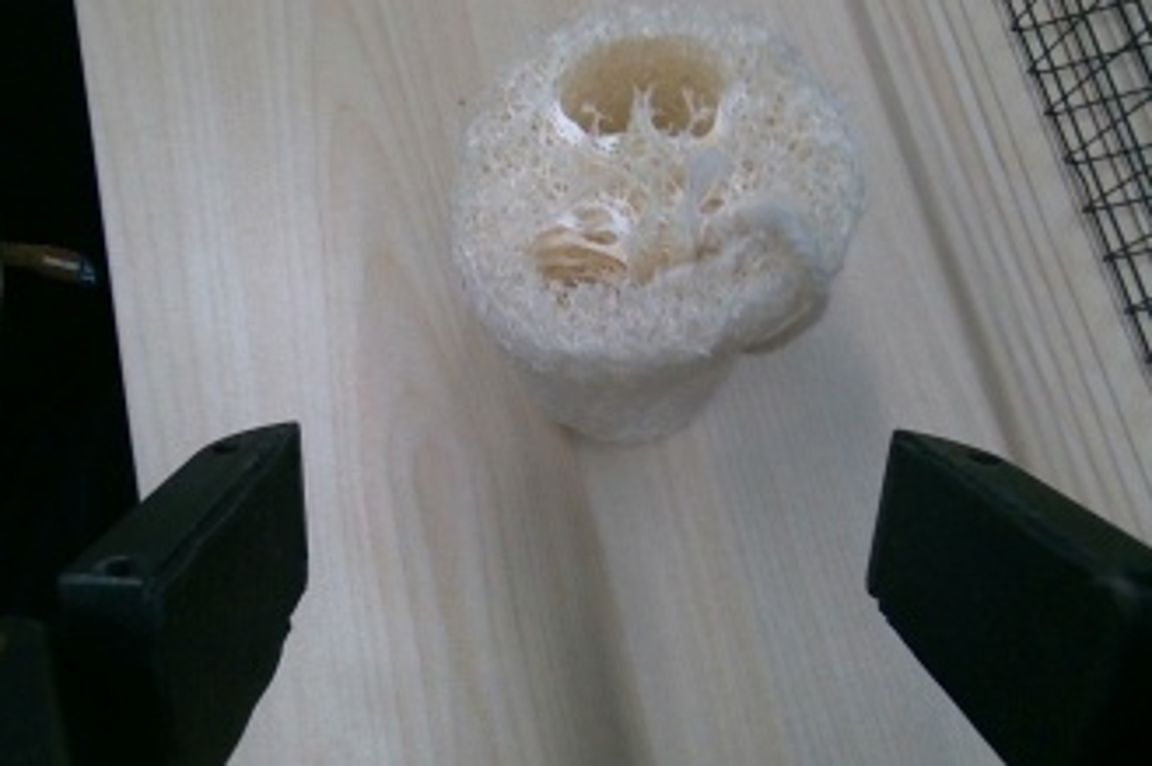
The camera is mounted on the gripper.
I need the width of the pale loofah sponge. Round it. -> 6 cm
